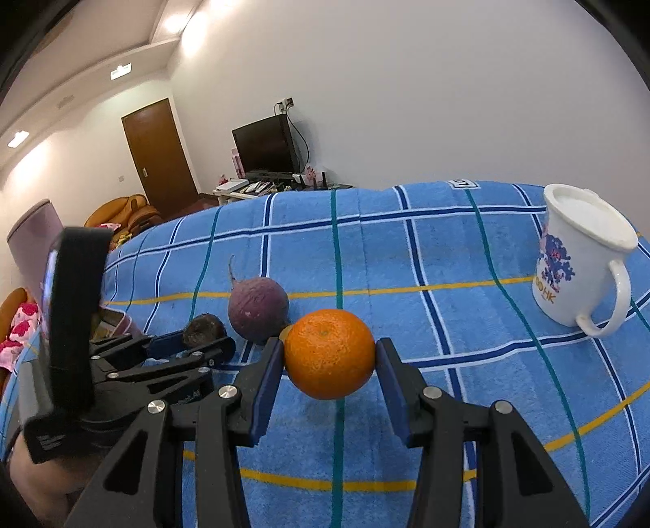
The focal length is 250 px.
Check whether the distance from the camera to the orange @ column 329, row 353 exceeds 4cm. Yes
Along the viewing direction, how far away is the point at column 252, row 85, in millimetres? Somewhere near 1503mm.
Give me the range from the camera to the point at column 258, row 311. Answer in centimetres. Estimated at 17.5cm.
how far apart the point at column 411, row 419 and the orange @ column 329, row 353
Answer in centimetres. Best guess: 4.8cm.
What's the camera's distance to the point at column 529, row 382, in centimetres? Looks like 11.3cm.
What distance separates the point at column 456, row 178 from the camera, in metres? The depth is 0.995m.
